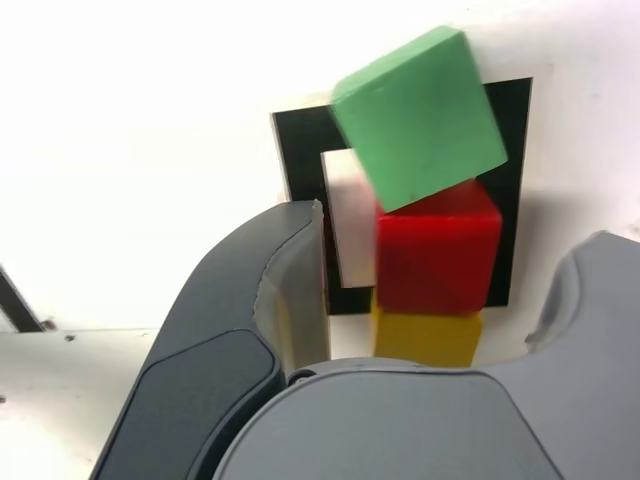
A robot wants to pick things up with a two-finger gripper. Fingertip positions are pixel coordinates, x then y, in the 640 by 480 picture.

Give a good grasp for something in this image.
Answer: [[343, 201], [509, 175]]

